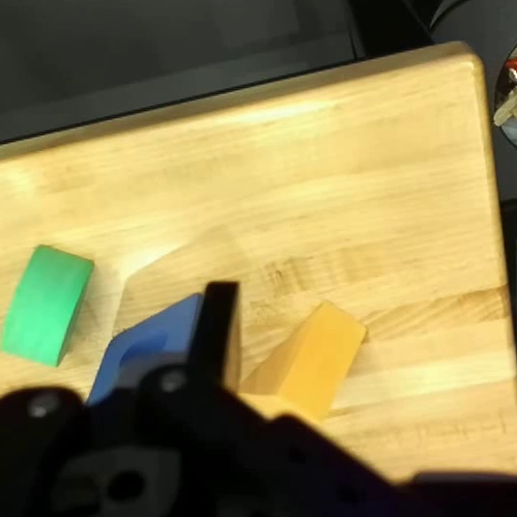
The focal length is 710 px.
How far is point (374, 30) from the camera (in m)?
0.57
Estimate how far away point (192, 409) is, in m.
0.11
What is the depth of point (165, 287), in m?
0.47
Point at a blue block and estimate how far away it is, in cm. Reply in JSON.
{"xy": [161, 335], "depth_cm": 44.9}
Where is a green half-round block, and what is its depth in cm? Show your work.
Position in the image: (54, 277)
Edge pixels: (26, 358), (63, 252)
Size in the image = sqrt((63 - 26)^2 + (358 - 252)^2) = 112 px
Physical size ≈ 6.9 cm
Depth = focal length * physical size / size in the image = 710 * 6.9 / 112 = 43.7 cm
